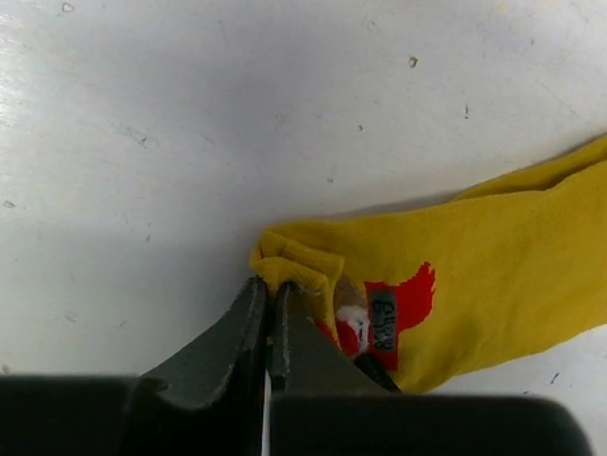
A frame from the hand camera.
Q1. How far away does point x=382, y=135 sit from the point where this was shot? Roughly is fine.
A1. The depth of point x=382, y=135 is 150mm.

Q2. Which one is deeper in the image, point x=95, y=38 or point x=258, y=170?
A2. Of the two, point x=258, y=170 and point x=95, y=38, the farther is point x=258, y=170.

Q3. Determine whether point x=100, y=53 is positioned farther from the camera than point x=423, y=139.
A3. No

